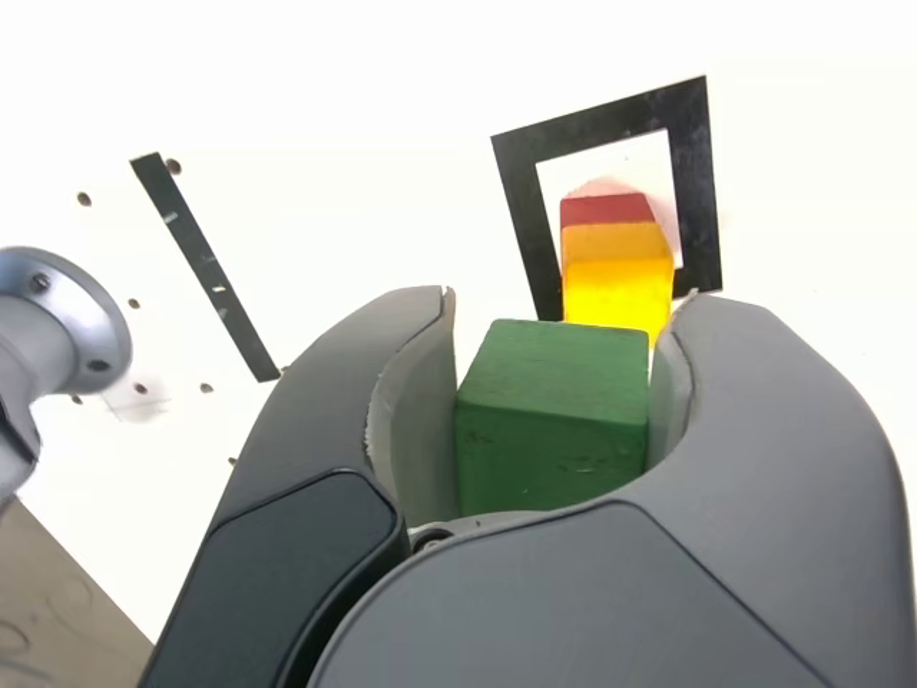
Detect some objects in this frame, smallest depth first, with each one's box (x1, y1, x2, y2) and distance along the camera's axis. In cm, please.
1. yellow block: [562, 222, 673, 345], 20.5 cm
2. red block: [560, 194, 655, 228], 25.1 cm

